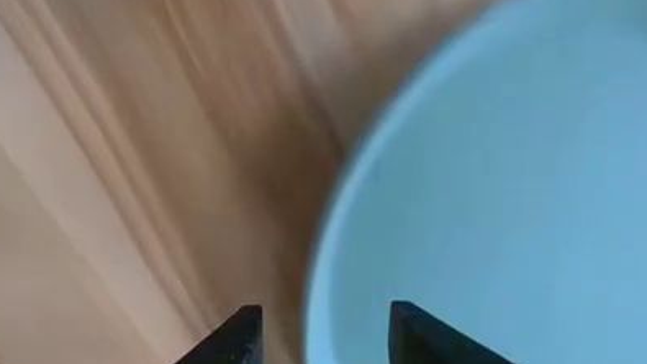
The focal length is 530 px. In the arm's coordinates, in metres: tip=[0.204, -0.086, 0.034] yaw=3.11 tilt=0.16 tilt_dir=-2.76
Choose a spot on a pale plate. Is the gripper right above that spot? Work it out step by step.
Pale plate: pixel (559, 202)
Going straight down, the gripper lands at: (287, 251)
Offset right in the image ~ 0.085 m
Offset up in the image ~ 0.012 m
Image right, in the arm's axes = (cos(yaw), sin(yaw)) = (cos(3.11), sin(3.11)) = (-1.000, 0.032)
Image up, in the arm's axes = (-sin(yaw), cos(yaw)) = (-0.032, -1.000)
Move = offset right * image right + offset up * image up = 0.085 * (-1.000, 0.032) + 0.012 * (-0.032, -1.000) = (-0.085, -0.009) m
Target = tip + move = (0.204, -0.086) + (-0.085, -0.009) = (0.119, -0.095) m
Distance to move = sqrt((-0.085)**2 + (-0.009)**2) = 0.085 m
Lined up (within 0.02 m)? 0.085 >= 0.02, so no
